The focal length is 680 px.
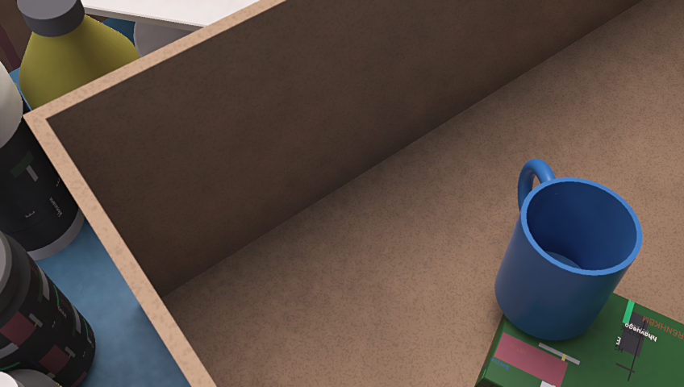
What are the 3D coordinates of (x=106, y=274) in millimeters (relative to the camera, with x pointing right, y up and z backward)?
(-165, -57, -474)

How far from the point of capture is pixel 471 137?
542 millimetres

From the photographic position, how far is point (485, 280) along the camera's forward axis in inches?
18.97

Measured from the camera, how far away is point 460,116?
55.1cm

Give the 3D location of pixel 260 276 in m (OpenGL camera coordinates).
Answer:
(-0.057, -0.058, -0.476)

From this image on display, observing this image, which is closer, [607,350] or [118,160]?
[118,160]

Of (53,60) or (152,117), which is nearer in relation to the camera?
(152,117)

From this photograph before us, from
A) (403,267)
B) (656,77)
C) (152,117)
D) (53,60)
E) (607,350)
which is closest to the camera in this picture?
(152,117)

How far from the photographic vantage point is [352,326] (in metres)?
0.461

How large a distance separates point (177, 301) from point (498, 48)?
295mm

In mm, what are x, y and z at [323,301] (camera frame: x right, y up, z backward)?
(-13, -75, -469)

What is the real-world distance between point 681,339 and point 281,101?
0.300 meters

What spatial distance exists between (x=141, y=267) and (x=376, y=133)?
184mm

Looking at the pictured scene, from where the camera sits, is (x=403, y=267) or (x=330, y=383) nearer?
(x=330, y=383)

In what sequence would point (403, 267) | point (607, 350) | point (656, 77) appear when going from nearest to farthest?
point (607, 350)
point (403, 267)
point (656, 77)

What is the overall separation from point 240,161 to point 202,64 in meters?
0.095

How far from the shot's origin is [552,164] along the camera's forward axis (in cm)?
53.2

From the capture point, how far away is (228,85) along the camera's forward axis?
0.332 metres

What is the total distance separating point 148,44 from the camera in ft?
1.858

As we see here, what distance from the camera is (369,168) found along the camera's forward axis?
520 mm

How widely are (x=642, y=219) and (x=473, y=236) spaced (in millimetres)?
132

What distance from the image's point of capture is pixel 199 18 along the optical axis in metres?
0.441

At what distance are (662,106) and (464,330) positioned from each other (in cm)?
26.9
